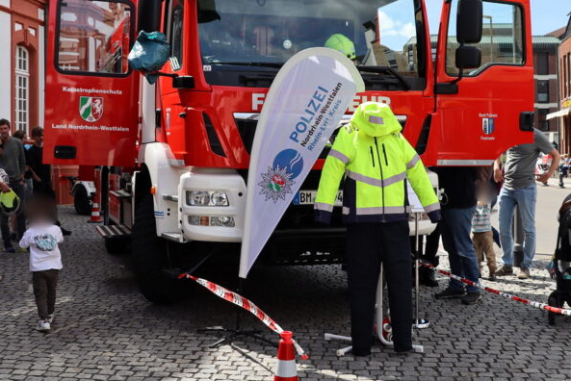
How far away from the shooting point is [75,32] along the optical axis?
7826 mm

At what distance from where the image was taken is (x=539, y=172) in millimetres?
9224

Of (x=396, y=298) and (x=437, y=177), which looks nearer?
(x=396, y=298)

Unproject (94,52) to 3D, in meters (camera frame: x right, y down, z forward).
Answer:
(-1.96, -1.42, 8.09)

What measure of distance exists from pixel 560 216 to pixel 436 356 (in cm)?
190

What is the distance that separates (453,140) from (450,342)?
1867mm

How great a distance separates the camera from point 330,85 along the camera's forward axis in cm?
613

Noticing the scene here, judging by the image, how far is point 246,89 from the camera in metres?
6.33

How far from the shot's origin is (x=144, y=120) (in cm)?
780

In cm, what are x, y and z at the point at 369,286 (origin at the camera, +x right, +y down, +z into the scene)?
(60, 68, 583)

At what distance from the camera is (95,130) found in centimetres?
810

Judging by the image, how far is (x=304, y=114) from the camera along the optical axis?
6083mm

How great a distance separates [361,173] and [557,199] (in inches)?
750

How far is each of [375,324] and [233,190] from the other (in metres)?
1.50

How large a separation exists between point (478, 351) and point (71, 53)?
4.73 meters

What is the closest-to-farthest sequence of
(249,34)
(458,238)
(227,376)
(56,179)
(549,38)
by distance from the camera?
1. (227,376)
2. (249,34)
3. (458,238)
4. (56,179)
5. (549,38)

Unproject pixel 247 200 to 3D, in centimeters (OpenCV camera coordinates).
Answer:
(-29, 8, 609)

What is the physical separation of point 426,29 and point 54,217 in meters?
3.64

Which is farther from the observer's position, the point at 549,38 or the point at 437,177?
the point at 549,38

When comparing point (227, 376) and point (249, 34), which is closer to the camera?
point (227, 376)

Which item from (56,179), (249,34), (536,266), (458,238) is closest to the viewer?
(249,34)

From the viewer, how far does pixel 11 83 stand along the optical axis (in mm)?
17833

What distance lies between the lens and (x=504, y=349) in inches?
239
